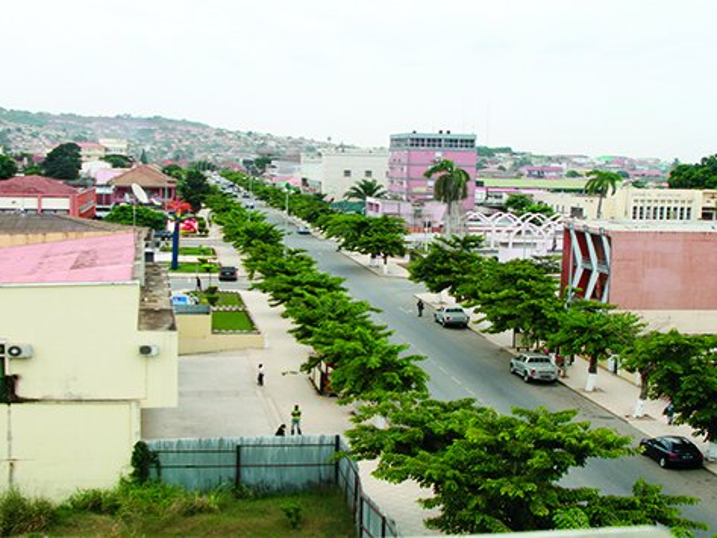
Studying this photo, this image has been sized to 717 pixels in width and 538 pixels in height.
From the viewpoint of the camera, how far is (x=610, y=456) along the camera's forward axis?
659 inches

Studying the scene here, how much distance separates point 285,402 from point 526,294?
10011 mm

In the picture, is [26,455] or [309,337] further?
[309,337]

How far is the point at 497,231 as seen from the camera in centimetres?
7571

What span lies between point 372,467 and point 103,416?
638 centimetres

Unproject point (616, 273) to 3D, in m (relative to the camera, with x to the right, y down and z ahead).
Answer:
(10.67, 0.19, 42.12)

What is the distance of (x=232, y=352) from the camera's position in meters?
39.6

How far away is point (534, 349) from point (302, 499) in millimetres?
20869

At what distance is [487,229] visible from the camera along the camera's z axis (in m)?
75.6

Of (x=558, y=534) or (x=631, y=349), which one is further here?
(x=631, y=349)

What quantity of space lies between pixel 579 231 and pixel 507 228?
98.5 ft

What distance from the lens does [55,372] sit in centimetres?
2195

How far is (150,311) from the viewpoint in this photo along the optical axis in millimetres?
25349

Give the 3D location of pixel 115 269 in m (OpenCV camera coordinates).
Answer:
(-6.19, 0.00, 25.86)

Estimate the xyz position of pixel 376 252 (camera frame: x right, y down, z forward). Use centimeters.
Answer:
(122, -111, 6795)

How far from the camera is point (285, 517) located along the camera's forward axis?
2010 centimetres

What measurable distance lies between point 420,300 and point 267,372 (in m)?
15.7

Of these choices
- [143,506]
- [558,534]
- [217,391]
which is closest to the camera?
[558,534]

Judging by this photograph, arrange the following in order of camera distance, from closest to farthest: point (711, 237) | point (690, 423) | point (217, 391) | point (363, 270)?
point (690, 423) → point (217, 391) → point (711, 237) → point (363, 270)

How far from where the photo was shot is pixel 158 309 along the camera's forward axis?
2565 centimetres

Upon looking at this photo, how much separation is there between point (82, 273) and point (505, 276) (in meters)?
18.1

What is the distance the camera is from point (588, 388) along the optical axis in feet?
112

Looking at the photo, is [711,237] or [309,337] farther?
[711,237]
